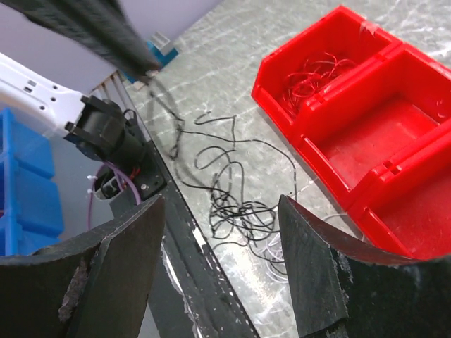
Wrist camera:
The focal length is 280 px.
1. To get the red plastic compartment tray at [371, 133] centred in the shot as soon as possible, should the camera turn left or right?
[1] right
[2] left
1
2. To keep a napkin apart from the red plastic bin at [340, 34], which side of the photo, left or right, should it be placed on?
[1] right
[2] left
2
